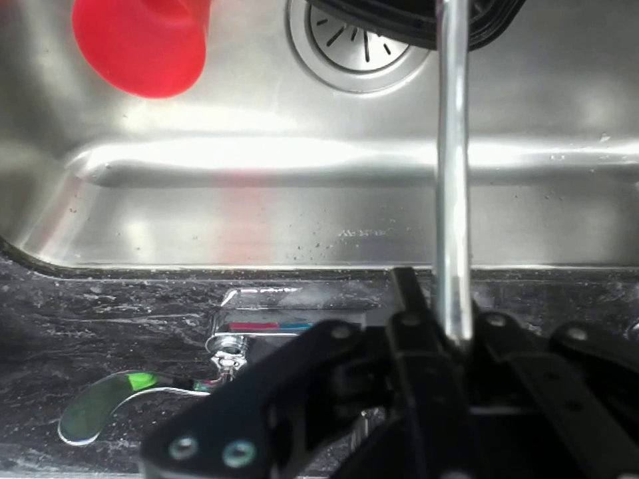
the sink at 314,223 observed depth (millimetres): 415
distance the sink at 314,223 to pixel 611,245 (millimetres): 241
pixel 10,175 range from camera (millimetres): 373
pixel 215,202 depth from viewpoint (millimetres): 436
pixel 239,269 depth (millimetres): 392
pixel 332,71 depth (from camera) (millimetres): 397
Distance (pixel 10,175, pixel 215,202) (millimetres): 151
